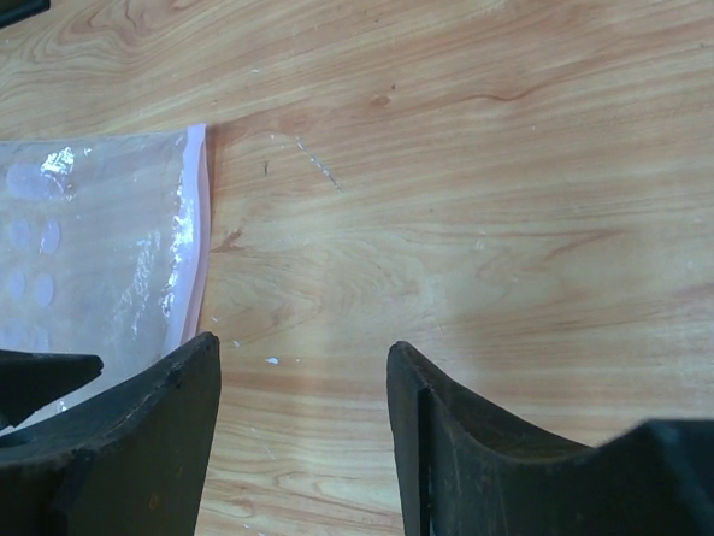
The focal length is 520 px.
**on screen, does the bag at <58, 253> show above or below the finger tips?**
above

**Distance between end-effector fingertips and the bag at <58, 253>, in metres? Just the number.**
0.296

